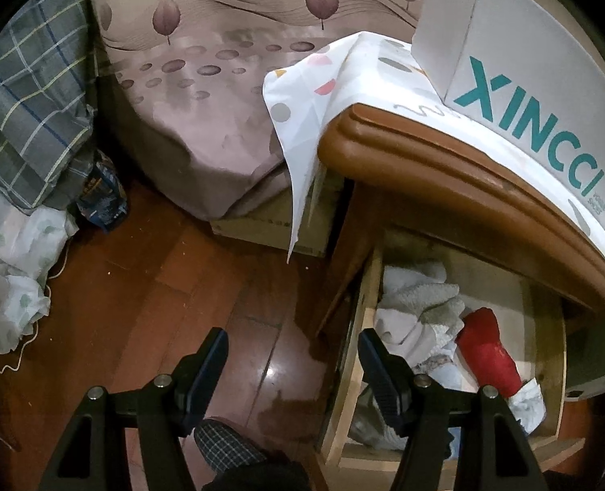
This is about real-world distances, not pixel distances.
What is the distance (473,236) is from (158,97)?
1.836 feet

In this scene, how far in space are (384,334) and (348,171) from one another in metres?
0.149

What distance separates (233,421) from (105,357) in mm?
364

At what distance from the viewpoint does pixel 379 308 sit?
8.26 inches

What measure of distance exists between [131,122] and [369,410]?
30.59 inches

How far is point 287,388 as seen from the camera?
452 millimetres

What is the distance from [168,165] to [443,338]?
0.630 m

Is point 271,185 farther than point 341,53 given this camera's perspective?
Yes

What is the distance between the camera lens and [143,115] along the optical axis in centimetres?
39.3

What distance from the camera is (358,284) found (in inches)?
10.52

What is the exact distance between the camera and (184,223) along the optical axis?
2.146 ft

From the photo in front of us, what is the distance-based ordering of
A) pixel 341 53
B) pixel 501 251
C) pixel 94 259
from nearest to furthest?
pixel 501 251, pixel 341 53, pixel 94 259

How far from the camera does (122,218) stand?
645 millimetres

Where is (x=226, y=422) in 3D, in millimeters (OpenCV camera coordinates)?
(-155, 365, 398)

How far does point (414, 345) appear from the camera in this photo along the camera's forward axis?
7.85 inches

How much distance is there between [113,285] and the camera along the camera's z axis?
0.533 m

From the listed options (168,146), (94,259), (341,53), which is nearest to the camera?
(341,53)

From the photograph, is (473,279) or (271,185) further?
(271,185)

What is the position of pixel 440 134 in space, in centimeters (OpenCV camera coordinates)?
(6.6, -5.4, 9.7)

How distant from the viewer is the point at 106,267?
1.829 ft

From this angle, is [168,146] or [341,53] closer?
[341,53]

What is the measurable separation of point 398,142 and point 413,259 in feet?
0.786

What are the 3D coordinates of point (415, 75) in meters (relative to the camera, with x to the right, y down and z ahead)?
(0.094, -0.143, 0.154)
